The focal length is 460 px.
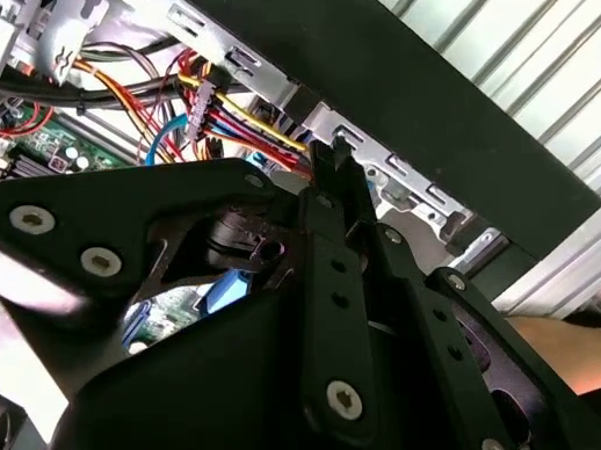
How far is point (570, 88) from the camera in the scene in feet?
1.12

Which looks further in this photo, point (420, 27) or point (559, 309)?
point (559, 309)

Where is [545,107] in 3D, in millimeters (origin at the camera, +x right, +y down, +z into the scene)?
(188, -91, 348)

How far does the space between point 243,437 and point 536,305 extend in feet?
1.53

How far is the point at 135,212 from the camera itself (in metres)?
0.08

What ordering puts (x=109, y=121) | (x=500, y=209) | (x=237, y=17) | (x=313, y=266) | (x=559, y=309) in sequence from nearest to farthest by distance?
(x=313, y=266)
(x=237, y=17)
(x=500, y=209)
(x=109, y=121)
(x=559, y=309)

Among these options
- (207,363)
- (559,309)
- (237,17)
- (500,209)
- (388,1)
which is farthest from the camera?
(559,309)

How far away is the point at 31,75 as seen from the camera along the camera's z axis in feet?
0.83

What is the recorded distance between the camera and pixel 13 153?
0.32 m

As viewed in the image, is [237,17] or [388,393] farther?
[237,17]

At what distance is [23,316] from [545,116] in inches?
14.93

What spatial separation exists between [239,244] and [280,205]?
0.057ft

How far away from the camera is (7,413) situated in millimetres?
374

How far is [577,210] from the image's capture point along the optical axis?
0.19 meters

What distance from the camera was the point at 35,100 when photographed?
0.817 feet

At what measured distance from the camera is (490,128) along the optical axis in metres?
0.17

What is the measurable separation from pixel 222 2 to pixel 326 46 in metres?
0.04

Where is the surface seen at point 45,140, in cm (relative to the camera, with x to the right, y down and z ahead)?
(-18.0, -6.0, 31.9)

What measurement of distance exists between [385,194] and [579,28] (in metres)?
0.23

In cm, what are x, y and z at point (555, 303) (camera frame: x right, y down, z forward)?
(25.2, 7.7, 45.7)

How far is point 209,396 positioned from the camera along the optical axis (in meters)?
0.07

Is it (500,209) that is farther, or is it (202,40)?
(500,209)

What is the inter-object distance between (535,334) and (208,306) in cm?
36.1
